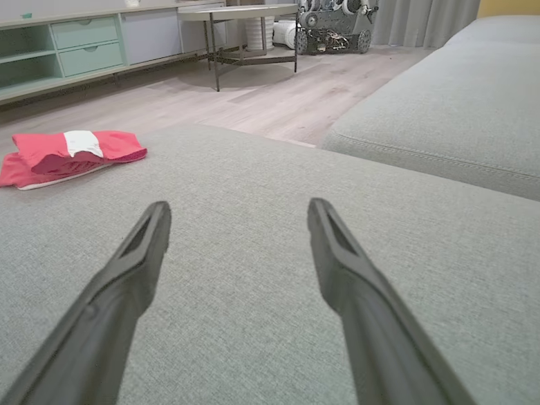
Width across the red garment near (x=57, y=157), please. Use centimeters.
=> 5.8 cm
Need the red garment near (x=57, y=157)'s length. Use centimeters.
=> 18.3 cm
